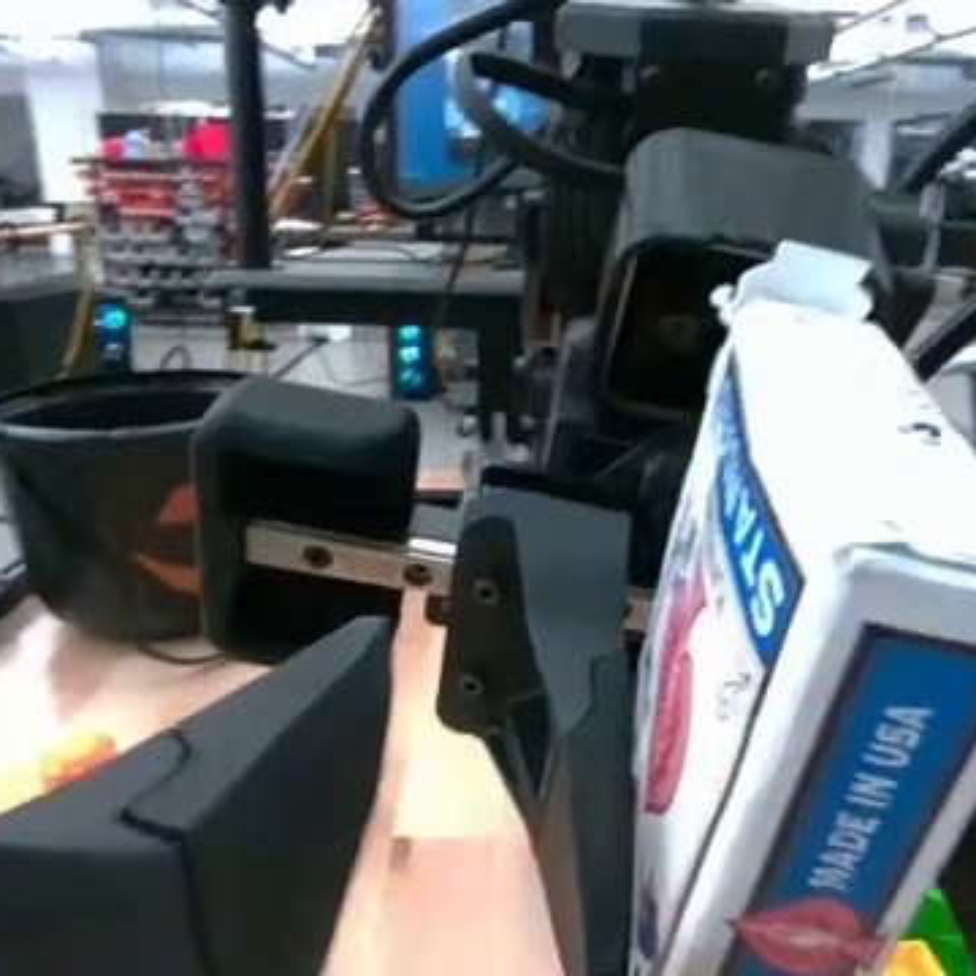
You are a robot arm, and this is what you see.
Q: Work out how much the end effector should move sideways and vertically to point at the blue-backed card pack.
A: 1.2 cm right, 2.8 cm up
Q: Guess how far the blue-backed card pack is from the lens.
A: 6.1 cm
